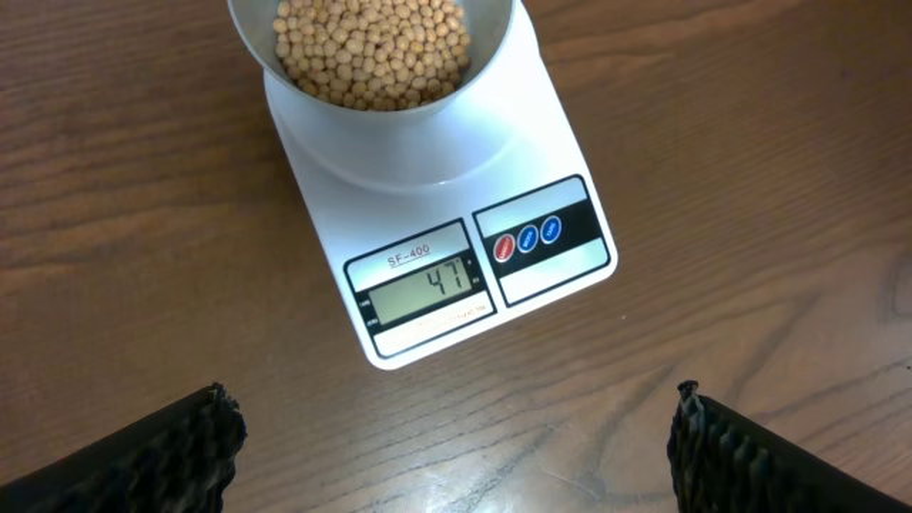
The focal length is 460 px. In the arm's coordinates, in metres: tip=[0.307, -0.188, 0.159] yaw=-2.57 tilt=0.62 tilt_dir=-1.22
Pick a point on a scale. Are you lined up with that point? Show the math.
Scale: at (448, 190)
Where the gripper would land if lowered straight down: (413, 363)
Gap right in the picture ≈ 0.016 m
Gap up in the picture ≈ 0.091 m
Picture right, in the arm's axes = (cos(yaw), sin(yaw)) = (cos(-2.57), sin(-2.57)) = (-0.841, -0.541)
Picture up, in the arm's axes = (-sin(yaw), cos(yaw)) = (0.541, -0.841)
Move = gap right × picture right + gap up × picture up = 0.016 × (-0.841, -0.541) + 0.091 × (0.541, -0.841) = (0.036, -0.085) m
Target = tip + move = (0.307, -0.188) + (0.036, -0.085) = (0.343, -0.273) m
Distance to move = √(0.036² + (-0.085)²) = 0.092 m
Lined up (within 0.02 m)? 0.092 ≥ 0.02, so no
